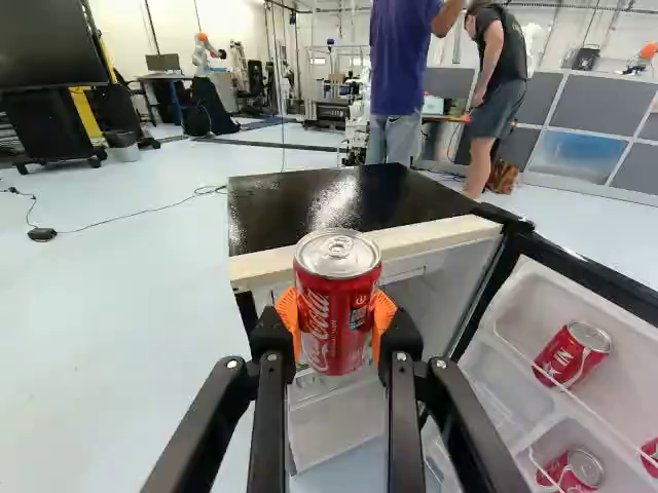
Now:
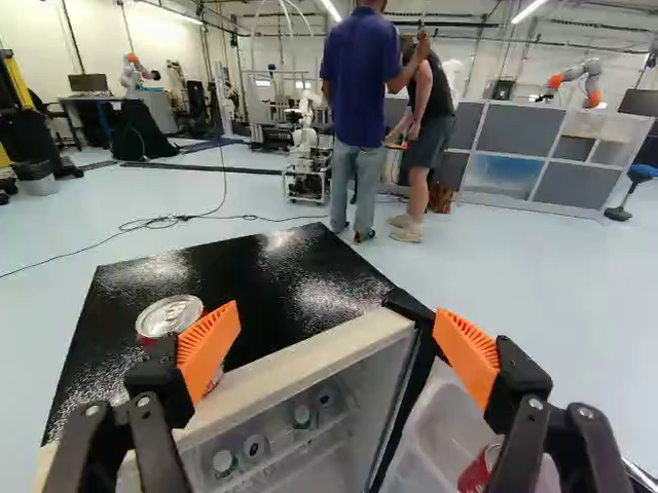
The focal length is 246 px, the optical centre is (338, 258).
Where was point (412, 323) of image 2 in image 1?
[500, 225]
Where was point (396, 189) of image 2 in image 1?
[451, 167]
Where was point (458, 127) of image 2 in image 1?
[528, 99]
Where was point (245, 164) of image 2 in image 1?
[300, 141]
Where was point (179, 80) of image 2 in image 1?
[240, 60]
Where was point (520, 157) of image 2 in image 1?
[601, 136]
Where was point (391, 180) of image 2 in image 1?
[446, 158]
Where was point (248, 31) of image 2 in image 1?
[307, 7]
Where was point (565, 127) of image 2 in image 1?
[656, 104]
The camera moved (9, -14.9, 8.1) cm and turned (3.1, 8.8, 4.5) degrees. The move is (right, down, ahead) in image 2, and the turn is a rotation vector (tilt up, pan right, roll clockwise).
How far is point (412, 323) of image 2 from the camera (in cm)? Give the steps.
In image 1: (500, 225)
Lens distortion: small
With the camera's turn undone = (500, 225) rotated by (-3.1, -8.8, -4.5) degrees = (447, 231)
Disparity in y = 231 − 323 = -92 px
Pixels from centre = 231 − 258 = -27 px
Depth = (focal length × move down − pixels from centre × move ahead) ÷ disparity = (246 × (-14.9) − (-27) × 8.1) ÷ (-92) = (-3665.4 − (-218.7)) ÷ (-92) = -3446.7 ÷ (-92) = 37.5 cm
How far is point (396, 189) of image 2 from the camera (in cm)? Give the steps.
In image 1: (451, 167)
Lens distortion: small
With the camera's turn undone = (451, 167) rotated by (-3.1, -8.8, -4.5) degrees = (400, 180)
Disparity in y = 180 − 189 = -9 px, too small to triangulate
Depth ≈ 353.3 cm
